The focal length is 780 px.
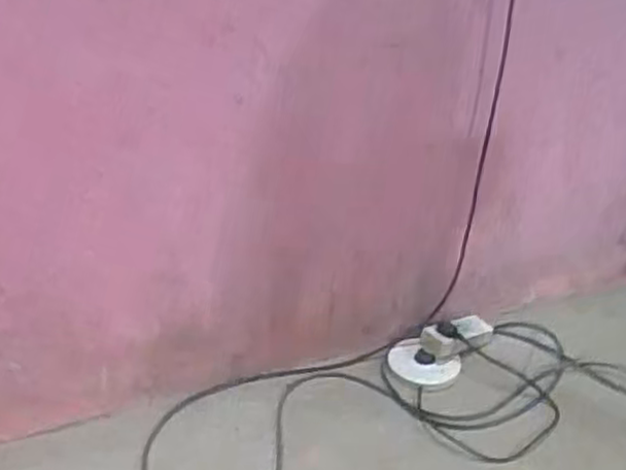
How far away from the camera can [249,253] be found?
4.029 ft

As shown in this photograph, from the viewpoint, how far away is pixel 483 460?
1.189 meters

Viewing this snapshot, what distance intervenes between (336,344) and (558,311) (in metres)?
0.549

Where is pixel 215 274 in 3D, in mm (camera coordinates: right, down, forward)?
(-149, 62, 1228)

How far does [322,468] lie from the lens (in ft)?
3.813

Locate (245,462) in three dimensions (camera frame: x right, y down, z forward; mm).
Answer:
(-99, 336, 1169)

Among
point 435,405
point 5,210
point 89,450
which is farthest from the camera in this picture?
point 435,405

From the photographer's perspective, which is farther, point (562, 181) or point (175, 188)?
point (562, 181)

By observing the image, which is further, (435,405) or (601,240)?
(601,240)

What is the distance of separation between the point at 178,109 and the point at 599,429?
0.817m

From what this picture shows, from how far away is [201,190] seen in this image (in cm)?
114.9

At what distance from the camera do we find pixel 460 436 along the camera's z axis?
123.2cm

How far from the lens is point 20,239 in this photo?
1065mm

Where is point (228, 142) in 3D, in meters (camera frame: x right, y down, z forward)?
(-0.118, -0.130, 1.118)

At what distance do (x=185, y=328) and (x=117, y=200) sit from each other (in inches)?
9.62

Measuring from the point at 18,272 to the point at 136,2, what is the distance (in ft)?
1.378

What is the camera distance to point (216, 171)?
113.8 centimetres

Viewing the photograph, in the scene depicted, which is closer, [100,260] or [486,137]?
[100,260]

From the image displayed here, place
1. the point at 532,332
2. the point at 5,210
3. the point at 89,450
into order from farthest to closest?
the point at 532,332
the point at 89,450
the point at 5,210

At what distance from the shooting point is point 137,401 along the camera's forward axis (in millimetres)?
1238

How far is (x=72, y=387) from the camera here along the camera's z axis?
3.813 feet

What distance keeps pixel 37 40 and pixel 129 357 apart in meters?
0.513

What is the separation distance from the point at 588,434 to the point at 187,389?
64.7 cm
